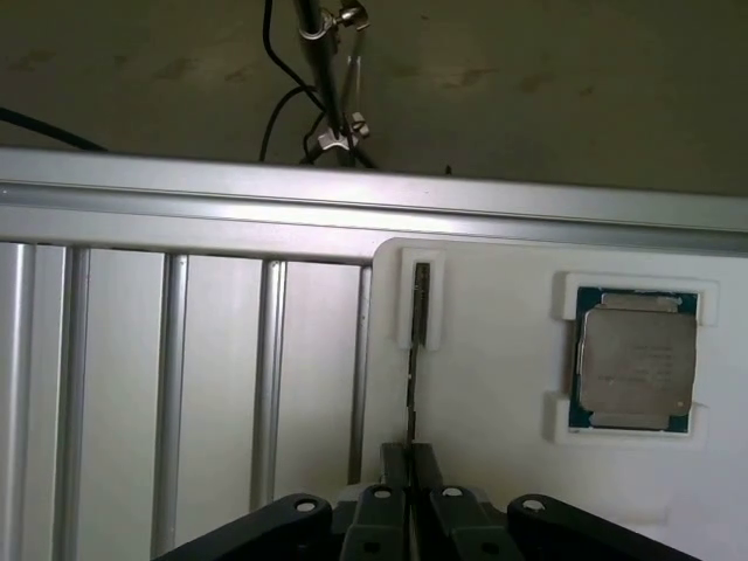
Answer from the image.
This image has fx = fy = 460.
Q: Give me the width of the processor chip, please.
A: About 4.3 cm.
